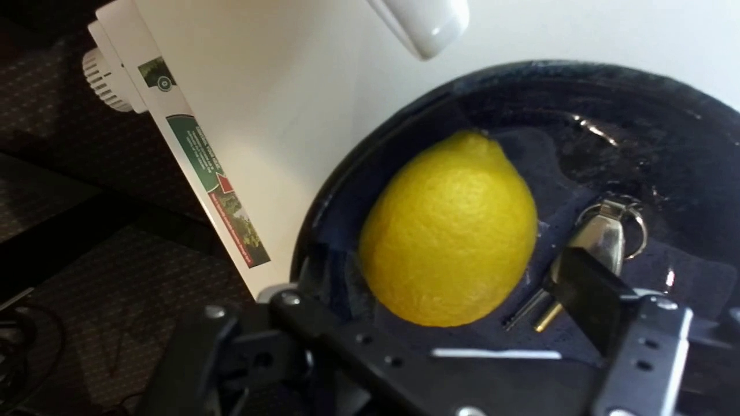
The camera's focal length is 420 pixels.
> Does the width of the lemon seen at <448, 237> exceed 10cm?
nope
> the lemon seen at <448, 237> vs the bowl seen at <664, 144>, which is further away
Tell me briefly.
The farther one is the bowl.
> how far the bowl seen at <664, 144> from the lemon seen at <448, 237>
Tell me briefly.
I'd say 9.0cm.
